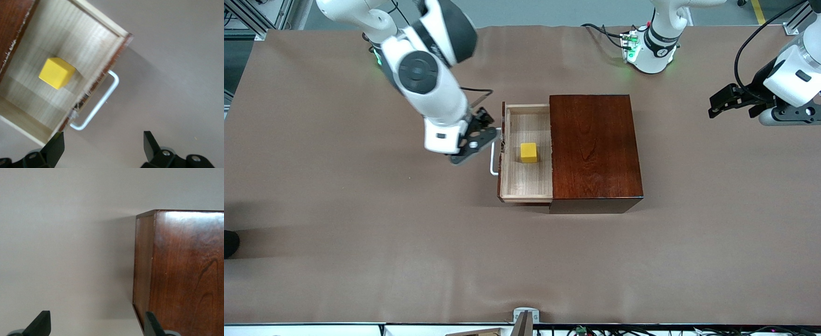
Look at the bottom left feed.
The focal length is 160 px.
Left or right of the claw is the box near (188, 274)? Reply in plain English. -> To reach the box near (188, 274), the hand has to go right.
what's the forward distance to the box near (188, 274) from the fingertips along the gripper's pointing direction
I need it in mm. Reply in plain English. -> Depth-wise, along the approach, the box near (188, 274) lies in front of the fingers by 231 mm.
